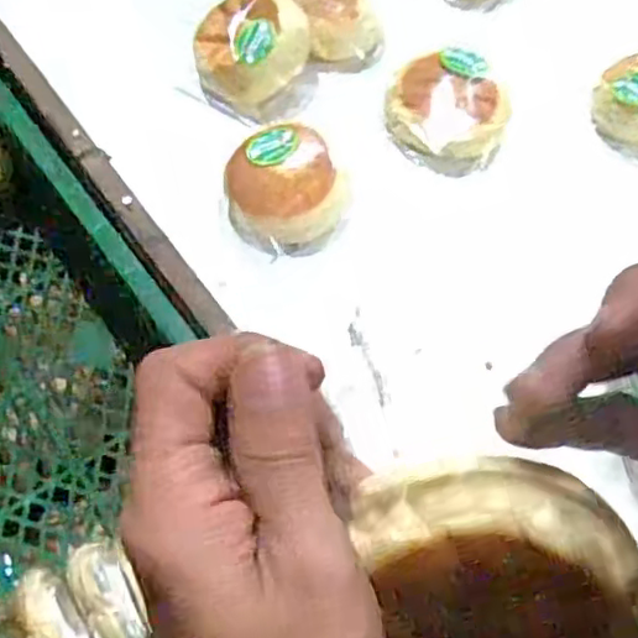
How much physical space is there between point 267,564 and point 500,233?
426 millimetres

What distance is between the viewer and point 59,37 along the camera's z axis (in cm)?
68.9

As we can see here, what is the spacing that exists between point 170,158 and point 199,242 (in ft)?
0.29

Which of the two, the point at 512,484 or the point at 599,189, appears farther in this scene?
the point at 599,189

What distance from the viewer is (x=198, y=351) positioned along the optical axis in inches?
7.79

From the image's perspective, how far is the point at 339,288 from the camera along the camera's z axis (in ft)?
1.78

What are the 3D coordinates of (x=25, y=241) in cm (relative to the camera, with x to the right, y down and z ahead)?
(-27.8, -7.3, 74.1)

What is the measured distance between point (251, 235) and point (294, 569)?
1.297ft

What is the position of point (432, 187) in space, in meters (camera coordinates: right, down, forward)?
(0.086, -0.100, 0.587)

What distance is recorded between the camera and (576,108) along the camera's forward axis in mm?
626

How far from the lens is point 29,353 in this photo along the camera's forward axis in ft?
2.42

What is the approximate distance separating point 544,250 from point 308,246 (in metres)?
0.17

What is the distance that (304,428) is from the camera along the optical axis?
193mm

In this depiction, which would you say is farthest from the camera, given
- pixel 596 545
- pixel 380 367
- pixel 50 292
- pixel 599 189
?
pixel 50 292

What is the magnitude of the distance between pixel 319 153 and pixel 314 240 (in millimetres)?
63

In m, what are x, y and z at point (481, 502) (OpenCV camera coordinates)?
(0.043, 0.049, 0.200)

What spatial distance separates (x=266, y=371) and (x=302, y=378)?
10 millimetres

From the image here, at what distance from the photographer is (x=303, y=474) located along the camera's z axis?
7.46 inches

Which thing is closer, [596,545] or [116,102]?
[596,545]

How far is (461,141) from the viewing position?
57.5 cm

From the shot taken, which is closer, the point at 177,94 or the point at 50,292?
the point at 177,94

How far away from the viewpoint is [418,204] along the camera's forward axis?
0.58m

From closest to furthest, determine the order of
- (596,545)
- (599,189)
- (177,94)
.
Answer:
(596,545), (599,189), (177,94)
